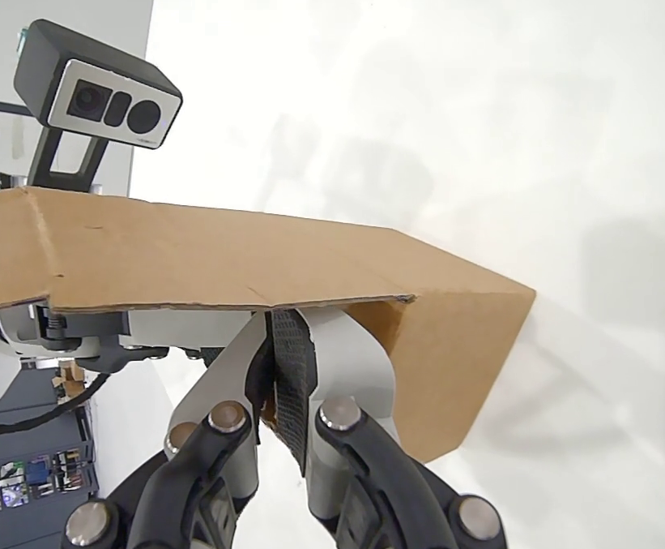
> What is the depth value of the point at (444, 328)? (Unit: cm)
Looks like 12.5 centimeters.
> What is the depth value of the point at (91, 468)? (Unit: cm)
Looks like 345.4 centimeters.
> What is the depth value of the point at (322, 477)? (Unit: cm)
Looks like 8.2 centimeters.
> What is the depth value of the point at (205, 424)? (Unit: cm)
Looks like 8.1 centimeters.
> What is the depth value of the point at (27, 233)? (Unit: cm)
Looks like 7.9 centimeters.
